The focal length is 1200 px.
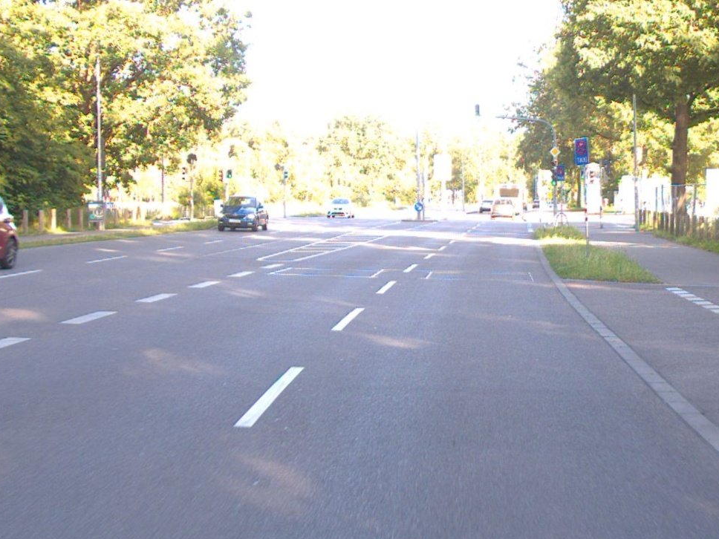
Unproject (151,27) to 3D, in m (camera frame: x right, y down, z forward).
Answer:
(-8.71, -9.69, 50.71)

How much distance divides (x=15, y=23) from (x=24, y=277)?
85.5ft

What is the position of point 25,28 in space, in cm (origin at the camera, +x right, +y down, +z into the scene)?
(-1245, -862, 4557)

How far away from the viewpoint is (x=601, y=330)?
1446cm

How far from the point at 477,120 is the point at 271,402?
5121 centimetres

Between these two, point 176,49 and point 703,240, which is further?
point 176,49

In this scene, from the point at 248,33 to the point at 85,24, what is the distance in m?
11.6

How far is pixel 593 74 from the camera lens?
144 ft

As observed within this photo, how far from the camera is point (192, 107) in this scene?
5887 centimetres

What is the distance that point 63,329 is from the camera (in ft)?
45.4

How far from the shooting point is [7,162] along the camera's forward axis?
47601mm

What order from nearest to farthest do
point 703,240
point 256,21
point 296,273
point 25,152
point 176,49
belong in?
1. point 296,273
2. point 703,240
3. point 25,152
4. point 176,49
5. point 256,21

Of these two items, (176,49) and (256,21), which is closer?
(176,49)

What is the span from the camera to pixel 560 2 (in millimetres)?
41003

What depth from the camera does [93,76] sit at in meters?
59.7

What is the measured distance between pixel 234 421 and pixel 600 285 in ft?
47.9

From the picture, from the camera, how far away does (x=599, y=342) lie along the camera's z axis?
1316cm

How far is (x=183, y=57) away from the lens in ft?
181

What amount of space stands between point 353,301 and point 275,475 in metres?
11.4

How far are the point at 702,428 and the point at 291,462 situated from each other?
3.00 meters

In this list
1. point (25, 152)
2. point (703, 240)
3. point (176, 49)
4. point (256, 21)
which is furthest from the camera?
point (256, 21)

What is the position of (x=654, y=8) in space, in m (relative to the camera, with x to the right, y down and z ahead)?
(9.79, -8.27, 38.96)
